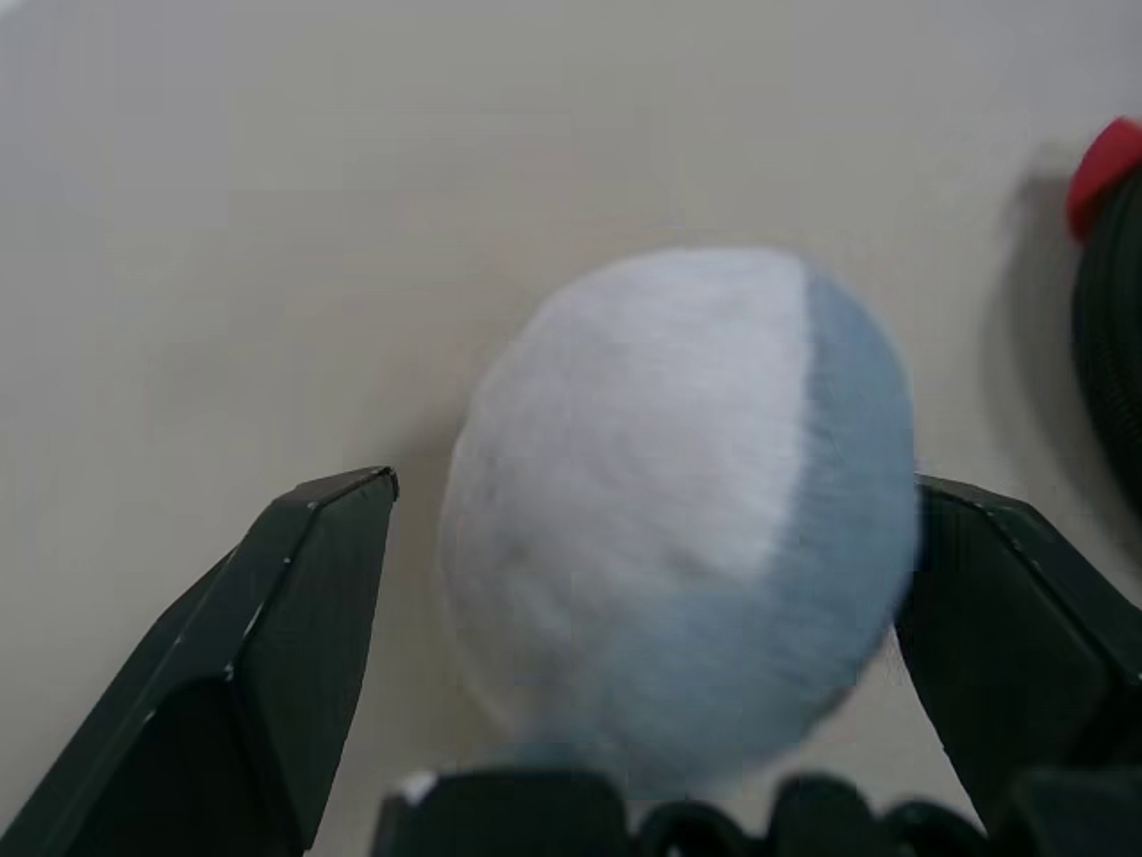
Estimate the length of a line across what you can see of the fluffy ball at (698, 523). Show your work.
True size ≈ 5.9 cm
Endpoints: (441, 523), (918, 523)
Size in pixels = 918 - 441 = 477 px
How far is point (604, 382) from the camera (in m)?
0.082
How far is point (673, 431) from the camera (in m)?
0.076
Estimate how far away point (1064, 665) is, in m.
0.064
